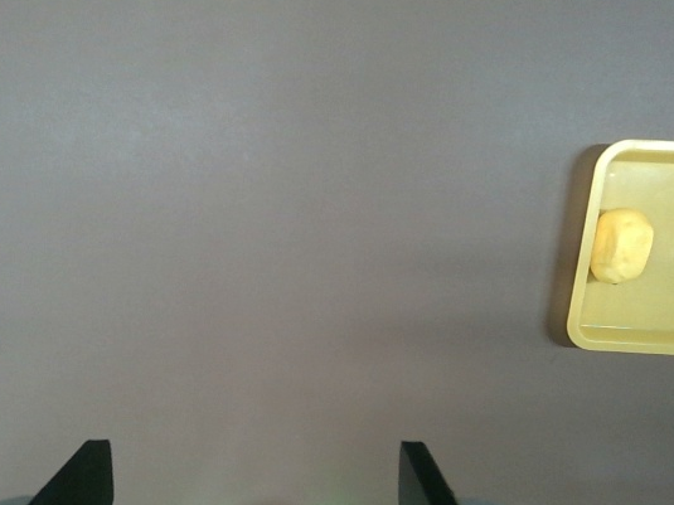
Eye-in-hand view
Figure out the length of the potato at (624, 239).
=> 3.4 in
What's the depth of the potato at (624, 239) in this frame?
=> 22.2 in
